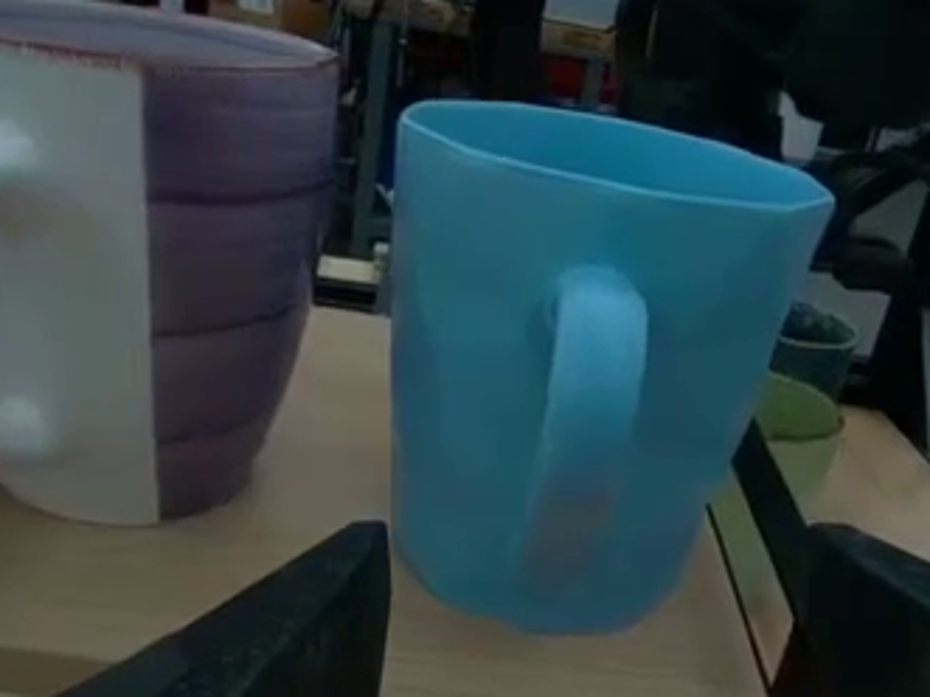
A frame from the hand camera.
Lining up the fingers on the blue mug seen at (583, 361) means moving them 0.1 inches to the left and 0.6 inches up.
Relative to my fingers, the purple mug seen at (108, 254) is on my left.
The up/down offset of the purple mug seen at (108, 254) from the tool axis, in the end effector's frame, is 1.1 inches up.
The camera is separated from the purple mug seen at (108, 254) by 6.4 inches.
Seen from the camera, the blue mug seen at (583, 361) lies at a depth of 5.4 inches.
